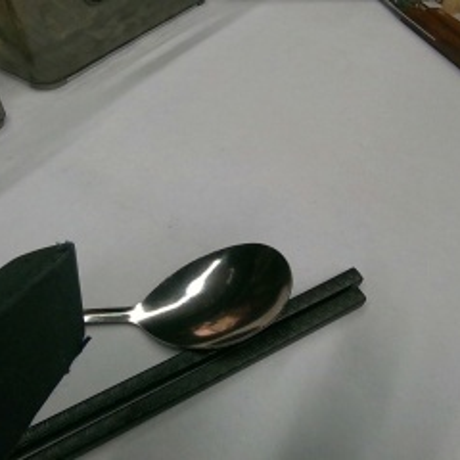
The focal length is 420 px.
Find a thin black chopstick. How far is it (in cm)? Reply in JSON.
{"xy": [79, 428], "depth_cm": 11.6}
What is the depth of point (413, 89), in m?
0.252
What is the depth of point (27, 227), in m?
0.159
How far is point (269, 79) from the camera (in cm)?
24.1
